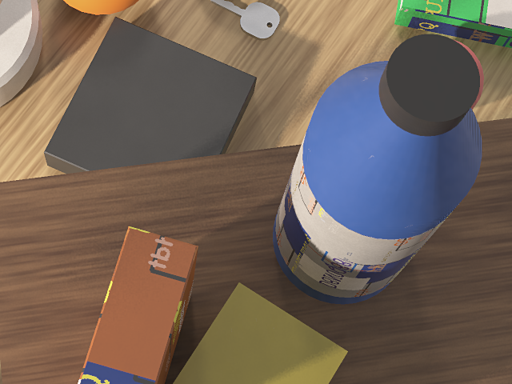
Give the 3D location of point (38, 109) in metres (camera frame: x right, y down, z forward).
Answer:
(-0.145, -0.055, 0.764)

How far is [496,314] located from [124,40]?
0.333m

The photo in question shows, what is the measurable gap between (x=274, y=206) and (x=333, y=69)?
0.872ft

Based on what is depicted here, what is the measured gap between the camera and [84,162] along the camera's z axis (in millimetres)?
727

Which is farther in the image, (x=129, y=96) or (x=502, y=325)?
(x=129, y=96)

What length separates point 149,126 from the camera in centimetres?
73.8

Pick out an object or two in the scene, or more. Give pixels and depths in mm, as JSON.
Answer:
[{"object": "box", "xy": [148, 105], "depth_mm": 743}]

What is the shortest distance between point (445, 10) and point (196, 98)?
183mm

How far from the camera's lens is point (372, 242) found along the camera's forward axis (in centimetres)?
43.1

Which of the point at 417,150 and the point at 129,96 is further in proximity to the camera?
the point at 129,96

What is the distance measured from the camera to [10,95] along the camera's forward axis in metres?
0.756

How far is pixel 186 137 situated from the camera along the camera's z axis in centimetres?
73.8

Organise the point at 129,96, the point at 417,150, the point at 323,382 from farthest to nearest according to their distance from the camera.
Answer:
1. the point at 129,96
2. the point at 323,382
3. the point at 417,150

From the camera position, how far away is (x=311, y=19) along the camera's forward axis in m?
0.801

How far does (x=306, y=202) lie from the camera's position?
1.448 feet

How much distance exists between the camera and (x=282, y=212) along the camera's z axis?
498 mm

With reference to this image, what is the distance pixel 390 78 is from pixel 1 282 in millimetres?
241

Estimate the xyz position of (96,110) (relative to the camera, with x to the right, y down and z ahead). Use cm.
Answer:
(-10.3, -5.3, 73.9)
